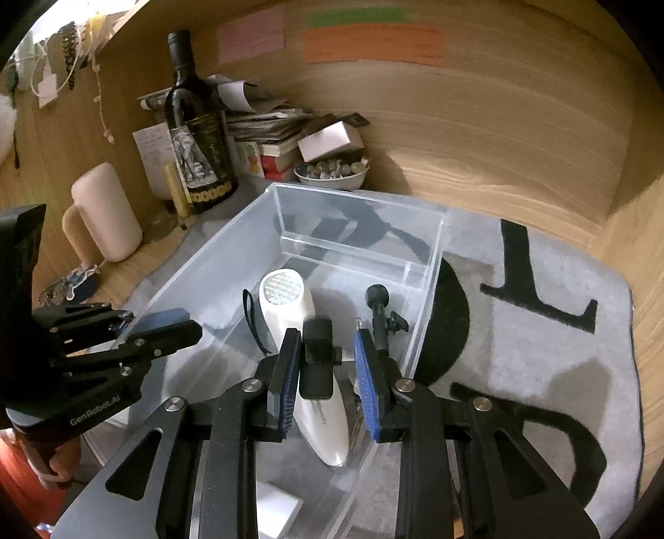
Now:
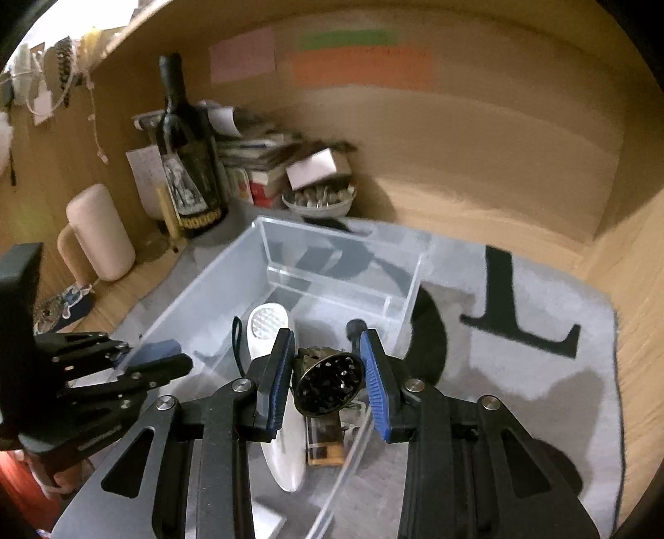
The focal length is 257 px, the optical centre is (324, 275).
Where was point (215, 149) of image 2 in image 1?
[225, 123]
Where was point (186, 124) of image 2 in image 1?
[195, 97]
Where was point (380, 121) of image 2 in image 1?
[392, 95]
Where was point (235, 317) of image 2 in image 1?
[245, 290]
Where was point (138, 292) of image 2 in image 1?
[145, 269]
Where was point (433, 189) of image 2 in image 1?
[447, 163]
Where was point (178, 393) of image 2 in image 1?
[187, 370]
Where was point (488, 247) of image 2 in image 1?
[503, 221]
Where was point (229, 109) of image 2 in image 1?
[240, 83]
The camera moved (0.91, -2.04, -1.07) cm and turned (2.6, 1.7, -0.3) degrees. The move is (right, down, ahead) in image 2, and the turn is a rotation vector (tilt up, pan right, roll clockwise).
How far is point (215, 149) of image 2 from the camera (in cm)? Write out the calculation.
In image 1: (225, 123)
Lens distortion: too large to triangulate
Depth by eye: about 29.3 cm
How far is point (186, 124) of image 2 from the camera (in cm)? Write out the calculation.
In image 1: (195, 97)
Lens distortion: too large to triangulate
Depth by eye: about 23.9 cm
